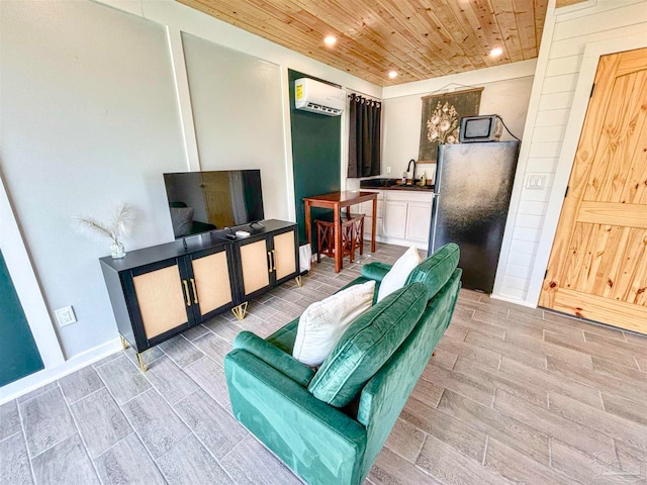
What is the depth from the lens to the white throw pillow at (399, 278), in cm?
157.1
